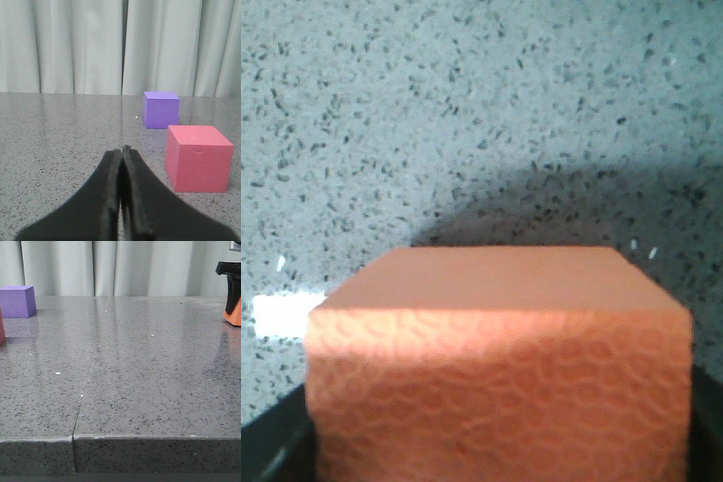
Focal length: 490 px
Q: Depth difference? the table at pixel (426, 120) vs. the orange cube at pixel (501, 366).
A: 6.1 cm
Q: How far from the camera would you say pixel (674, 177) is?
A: 12.8 cm
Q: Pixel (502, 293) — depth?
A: 8.3 cm
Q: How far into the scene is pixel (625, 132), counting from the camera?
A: 12.9 cm
